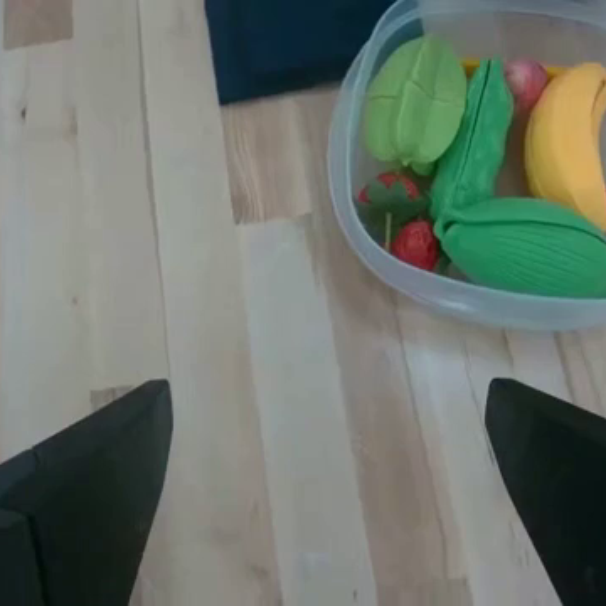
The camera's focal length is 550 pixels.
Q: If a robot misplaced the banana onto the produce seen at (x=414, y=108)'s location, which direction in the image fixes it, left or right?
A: Right.
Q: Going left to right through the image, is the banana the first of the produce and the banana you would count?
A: No.
